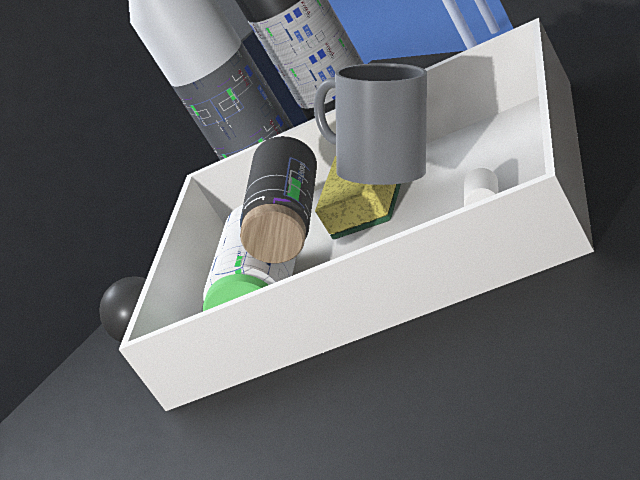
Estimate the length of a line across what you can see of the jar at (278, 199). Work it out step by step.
Actual size ~ 5.9 cm
Endpoints: (245, 195), (311, 203)
Apparent size = sqrt((311 - 245)**2 + (203 - 195)**2) = 66 px
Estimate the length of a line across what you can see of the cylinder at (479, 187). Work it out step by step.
Actual size ~ 2.8 cm
Endpoints: (464, 187), (497, 187)
Apparent size = 497 - 464 = 33 px
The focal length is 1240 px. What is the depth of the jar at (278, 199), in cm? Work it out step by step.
Distance = focal length * actual size / apparent size = 1240 * 5.9 / 66 = 110.8 cm
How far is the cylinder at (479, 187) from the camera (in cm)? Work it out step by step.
Distance = focal length * actual size / apparent size = 1240 * 2.8 / 33 = 105.2 cm
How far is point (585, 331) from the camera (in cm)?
88.6
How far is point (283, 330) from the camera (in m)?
1.034
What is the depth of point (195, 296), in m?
1.213
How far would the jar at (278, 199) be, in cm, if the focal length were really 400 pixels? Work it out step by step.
Distance = focal length * actual size / apparent size = 400 * 5.9 / 66 = 35.8 cm
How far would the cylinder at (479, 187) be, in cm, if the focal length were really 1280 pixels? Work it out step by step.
Distance = focal length * actual size / apparent size = 1280 * 2.8 / 33 = 108.6 cm
